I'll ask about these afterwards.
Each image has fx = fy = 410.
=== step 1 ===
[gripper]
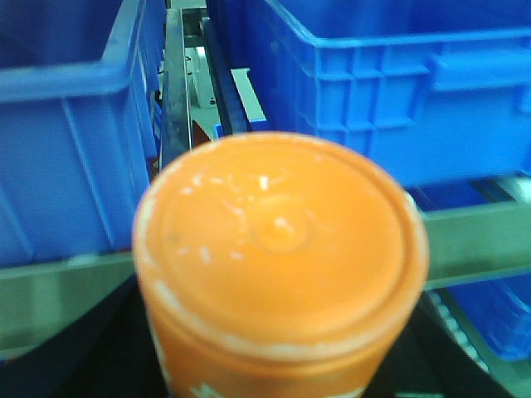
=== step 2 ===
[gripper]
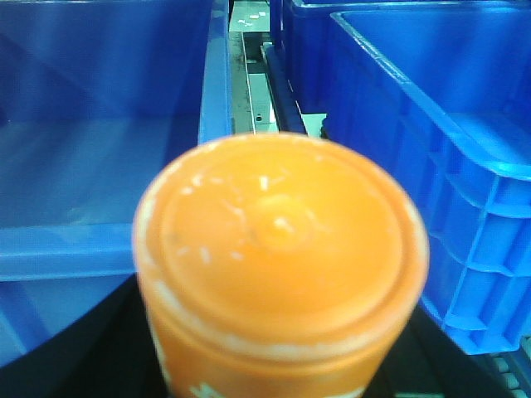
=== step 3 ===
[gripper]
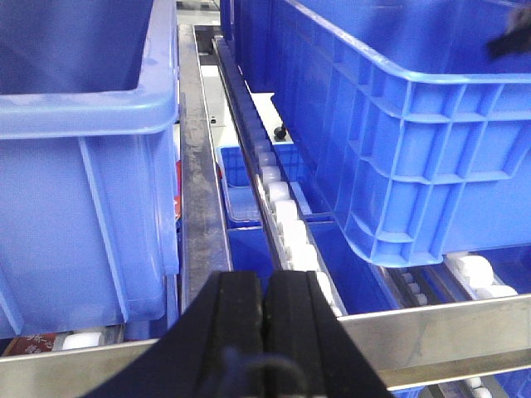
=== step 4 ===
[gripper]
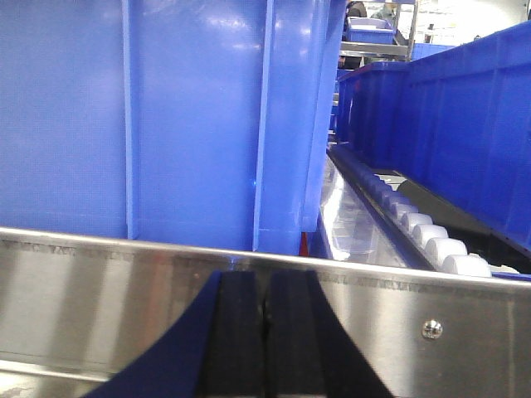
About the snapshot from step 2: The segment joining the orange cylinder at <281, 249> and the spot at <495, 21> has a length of 0.63 m.
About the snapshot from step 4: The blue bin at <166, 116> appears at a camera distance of 0.22 m.
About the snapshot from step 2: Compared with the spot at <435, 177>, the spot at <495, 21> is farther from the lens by 0.28 m.
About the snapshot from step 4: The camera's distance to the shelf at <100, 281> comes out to 0.22 m.
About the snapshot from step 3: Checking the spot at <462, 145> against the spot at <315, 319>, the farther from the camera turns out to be the spot at <462, 145>.
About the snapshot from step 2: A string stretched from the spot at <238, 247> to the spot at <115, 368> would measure 0.03 m.
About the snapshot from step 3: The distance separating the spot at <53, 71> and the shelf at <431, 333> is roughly 0.55 m.
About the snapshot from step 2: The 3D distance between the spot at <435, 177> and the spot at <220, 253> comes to 0.25 m.
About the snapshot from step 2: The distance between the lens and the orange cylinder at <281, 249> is 0.07 m.
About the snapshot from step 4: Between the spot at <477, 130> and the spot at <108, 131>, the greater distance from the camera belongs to the spot at <477, 130>.
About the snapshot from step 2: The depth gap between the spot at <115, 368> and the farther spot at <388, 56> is 0.51 m.
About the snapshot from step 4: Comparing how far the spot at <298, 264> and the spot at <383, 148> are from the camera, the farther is the spot at <383, 148>.
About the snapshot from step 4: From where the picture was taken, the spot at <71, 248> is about 0.22 m away.
